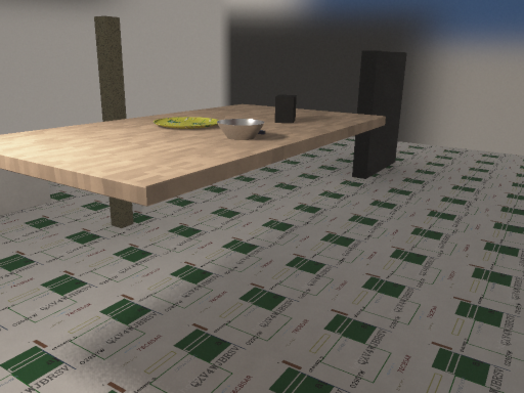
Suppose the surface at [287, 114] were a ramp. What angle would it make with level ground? about 89°
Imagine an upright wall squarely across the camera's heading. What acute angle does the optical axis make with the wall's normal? about 17°
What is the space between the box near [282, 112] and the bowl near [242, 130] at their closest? about 221 mm
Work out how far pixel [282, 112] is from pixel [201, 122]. about 229 mm
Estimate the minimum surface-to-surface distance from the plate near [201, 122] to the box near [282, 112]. about 162 mm
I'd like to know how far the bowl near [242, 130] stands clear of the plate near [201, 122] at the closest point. about 87 mm
